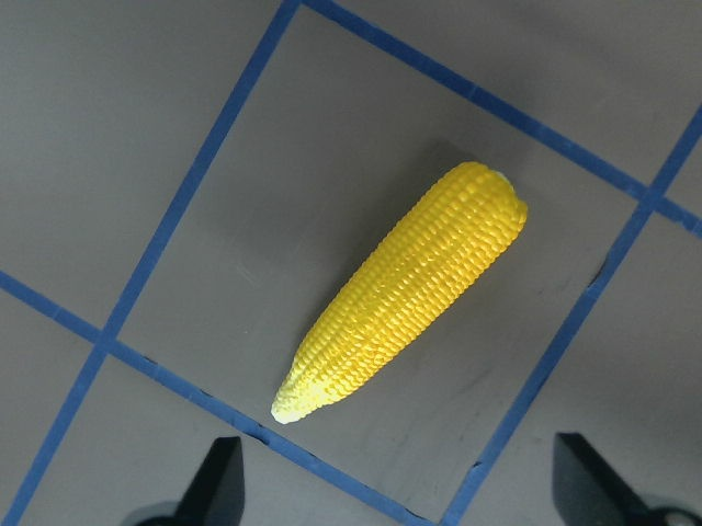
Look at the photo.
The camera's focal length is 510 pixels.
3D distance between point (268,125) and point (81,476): 9.8 inches.
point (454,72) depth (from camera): 11.5 inches.
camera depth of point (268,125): 11.8 inches.
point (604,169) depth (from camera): 11.5 inches.
